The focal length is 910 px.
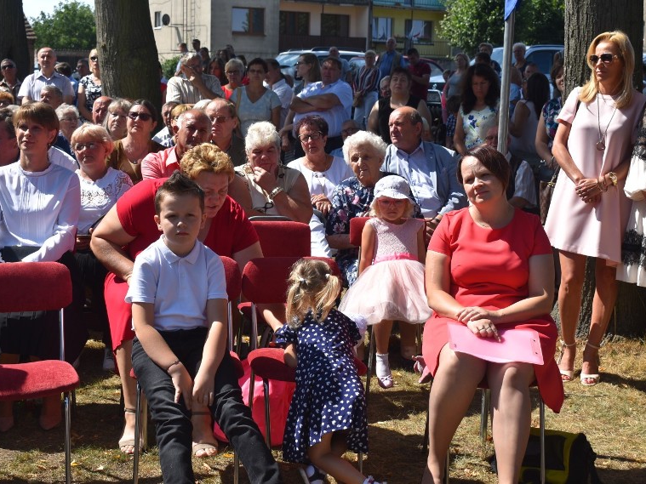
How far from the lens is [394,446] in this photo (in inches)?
191

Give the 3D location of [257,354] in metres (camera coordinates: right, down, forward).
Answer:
(-0.32, 0.55, 4.49)

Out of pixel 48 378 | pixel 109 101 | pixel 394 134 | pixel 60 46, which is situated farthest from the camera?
pixel 60 46

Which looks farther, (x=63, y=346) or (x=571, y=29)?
(x=571, y=29)

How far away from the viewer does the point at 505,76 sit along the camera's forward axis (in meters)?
5.48

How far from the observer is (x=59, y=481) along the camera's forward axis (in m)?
4.34

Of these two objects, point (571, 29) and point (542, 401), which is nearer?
point (542, 401)

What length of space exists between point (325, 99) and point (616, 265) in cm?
564

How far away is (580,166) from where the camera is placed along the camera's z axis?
5.69 metres

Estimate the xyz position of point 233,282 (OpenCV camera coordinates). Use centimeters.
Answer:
(-45, 21, 462)

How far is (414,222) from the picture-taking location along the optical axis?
600 cm

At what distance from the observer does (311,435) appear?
13.4ft

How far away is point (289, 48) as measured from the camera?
51.0 m

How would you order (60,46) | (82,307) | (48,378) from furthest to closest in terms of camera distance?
1. (60,46)
2. (82,307)
3. (48,378)

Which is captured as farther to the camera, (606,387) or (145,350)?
(606,387)

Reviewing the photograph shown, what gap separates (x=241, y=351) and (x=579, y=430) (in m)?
2.25

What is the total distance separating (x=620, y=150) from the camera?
5.62 meters

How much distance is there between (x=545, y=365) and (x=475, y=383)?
33cm

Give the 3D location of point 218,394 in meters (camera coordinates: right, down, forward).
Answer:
(-0.46, 0.67, 4.03)

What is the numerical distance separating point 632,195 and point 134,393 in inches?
124

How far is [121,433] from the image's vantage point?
496 cm

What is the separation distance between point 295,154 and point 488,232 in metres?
6.45

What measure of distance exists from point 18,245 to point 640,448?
148 inches
